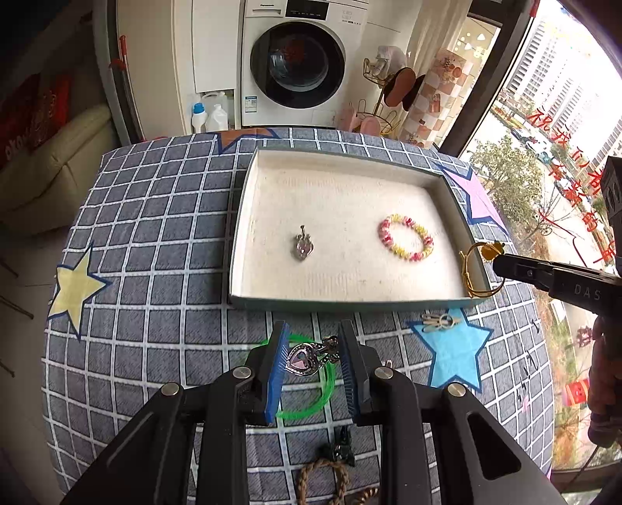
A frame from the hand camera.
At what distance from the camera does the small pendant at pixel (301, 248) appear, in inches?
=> 10
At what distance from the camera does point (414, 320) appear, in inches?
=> 9
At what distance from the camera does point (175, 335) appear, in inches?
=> 8
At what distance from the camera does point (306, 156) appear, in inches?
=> 12
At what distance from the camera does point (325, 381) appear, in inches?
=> 8
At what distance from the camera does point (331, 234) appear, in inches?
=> 11
